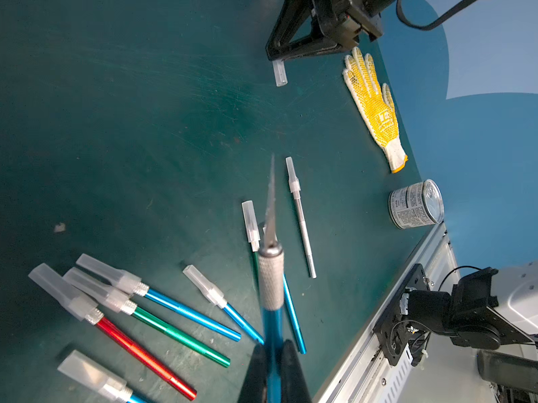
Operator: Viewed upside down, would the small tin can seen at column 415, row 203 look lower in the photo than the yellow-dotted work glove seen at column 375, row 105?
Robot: no
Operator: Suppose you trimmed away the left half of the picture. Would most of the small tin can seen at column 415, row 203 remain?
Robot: yes
